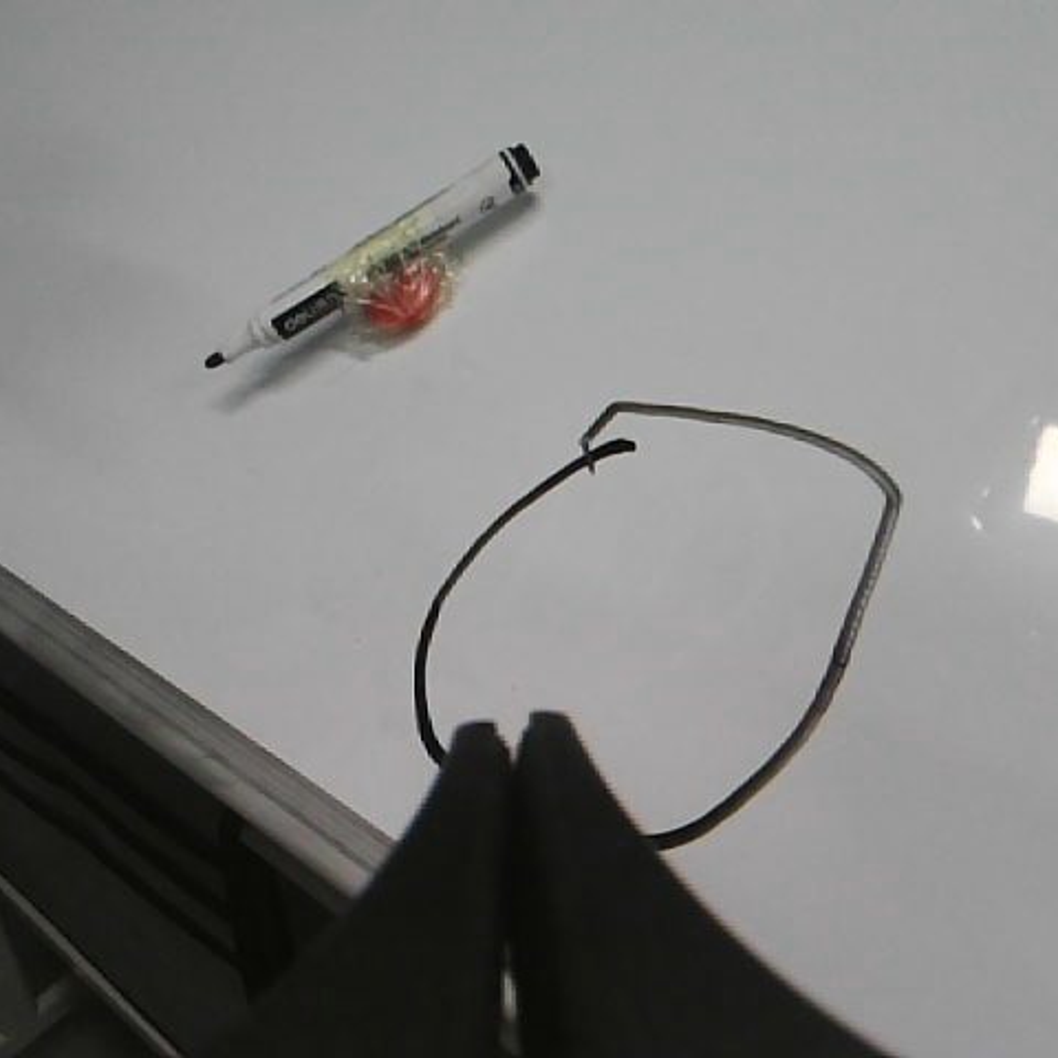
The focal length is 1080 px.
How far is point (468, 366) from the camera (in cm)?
37.2
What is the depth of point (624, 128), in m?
0.384
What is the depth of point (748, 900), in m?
0.272
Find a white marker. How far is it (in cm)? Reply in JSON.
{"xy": [514, 170], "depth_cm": 37.3}
